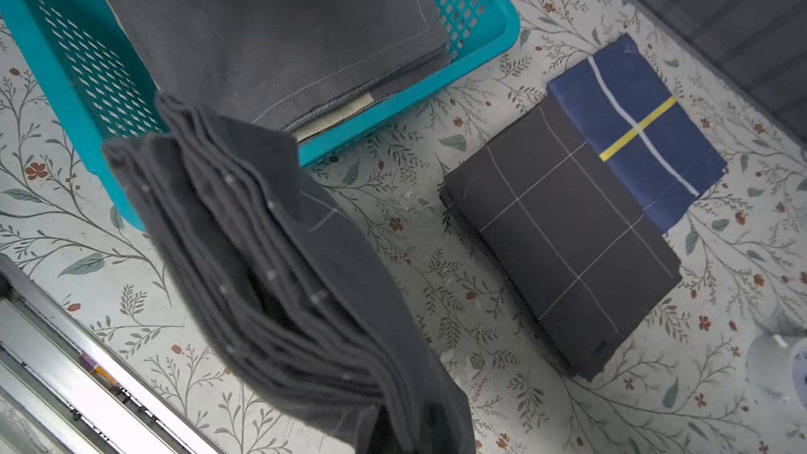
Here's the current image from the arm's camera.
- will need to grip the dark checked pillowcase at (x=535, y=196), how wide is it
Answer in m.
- About 0.24 m across.
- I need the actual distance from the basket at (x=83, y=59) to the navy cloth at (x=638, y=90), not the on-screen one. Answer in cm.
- ~57 cm
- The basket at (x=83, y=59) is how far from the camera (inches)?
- 11 in from the camera.
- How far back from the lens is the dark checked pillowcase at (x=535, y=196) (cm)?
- Close to 38 cm.
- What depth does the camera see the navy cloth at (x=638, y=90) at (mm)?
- Approximately 453 mm.
